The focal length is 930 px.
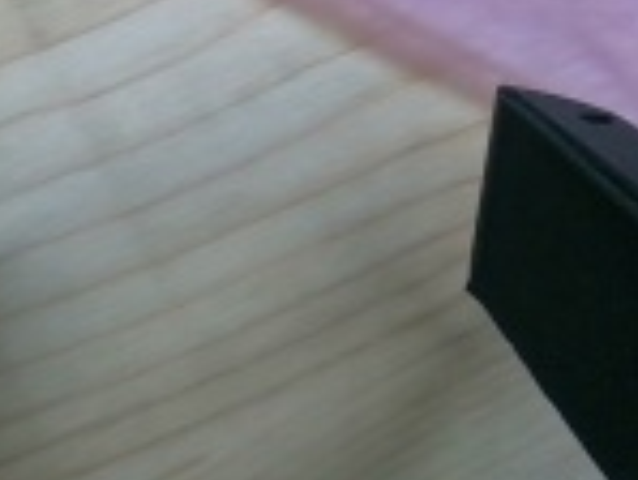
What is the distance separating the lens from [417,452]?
11.1 cm

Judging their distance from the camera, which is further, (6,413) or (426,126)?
(426,126)

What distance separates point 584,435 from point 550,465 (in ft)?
0.085

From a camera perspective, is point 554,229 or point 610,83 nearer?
point 554,229

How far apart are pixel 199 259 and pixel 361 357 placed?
22mm

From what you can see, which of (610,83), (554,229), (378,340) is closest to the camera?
(554,229)

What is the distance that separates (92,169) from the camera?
11.5 cm

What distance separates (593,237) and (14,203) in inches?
2.57

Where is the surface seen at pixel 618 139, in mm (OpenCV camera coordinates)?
(27, -9, 91)

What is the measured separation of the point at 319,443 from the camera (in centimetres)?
10.9

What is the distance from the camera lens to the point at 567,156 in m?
0.089

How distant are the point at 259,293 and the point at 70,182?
2.7cm

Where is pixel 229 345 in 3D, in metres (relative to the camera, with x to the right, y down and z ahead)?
(-0.011, 0.012, 0.111)

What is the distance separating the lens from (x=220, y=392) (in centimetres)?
10.8

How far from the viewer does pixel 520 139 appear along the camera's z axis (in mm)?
95

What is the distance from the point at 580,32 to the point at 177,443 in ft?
0.265

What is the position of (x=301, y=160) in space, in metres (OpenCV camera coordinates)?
(-0.003, -0.010, 0.121)

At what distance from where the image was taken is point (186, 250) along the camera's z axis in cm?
11.4

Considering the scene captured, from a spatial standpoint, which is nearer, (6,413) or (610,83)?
(6,413)

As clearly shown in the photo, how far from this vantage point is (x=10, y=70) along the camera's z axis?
11.8 centimetres

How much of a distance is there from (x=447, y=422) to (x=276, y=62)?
0.050 metres

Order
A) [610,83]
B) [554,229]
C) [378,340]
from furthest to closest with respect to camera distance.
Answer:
[610,83] → [378,340] → [554,229]

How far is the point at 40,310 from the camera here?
0.107 m
